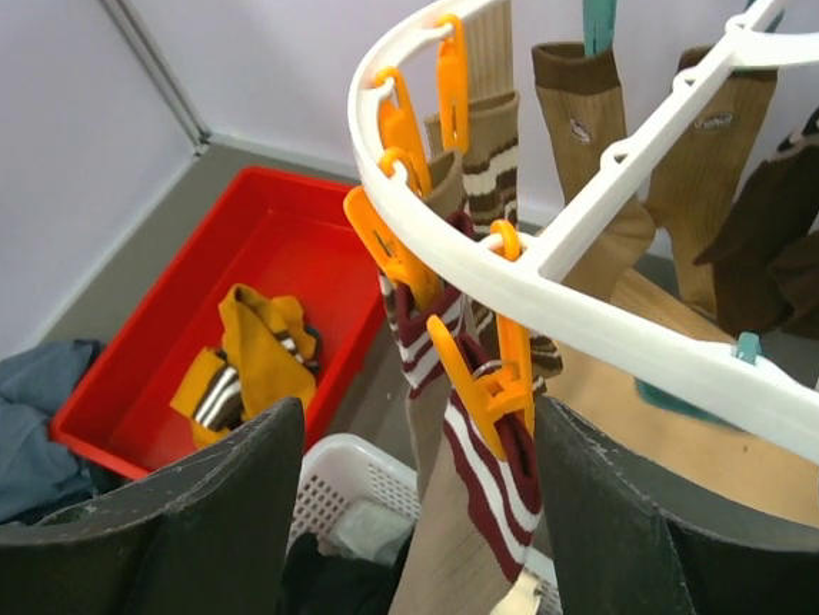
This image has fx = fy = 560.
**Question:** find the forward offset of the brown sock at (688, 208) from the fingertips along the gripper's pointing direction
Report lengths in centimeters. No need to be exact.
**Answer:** 32 centimeters.

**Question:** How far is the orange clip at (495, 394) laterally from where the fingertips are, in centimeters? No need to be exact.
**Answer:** Right: 2 centimeters.

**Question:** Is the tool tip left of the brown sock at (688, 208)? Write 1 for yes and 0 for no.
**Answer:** 1

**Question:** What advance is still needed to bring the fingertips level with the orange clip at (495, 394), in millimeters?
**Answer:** 15 millimeters.

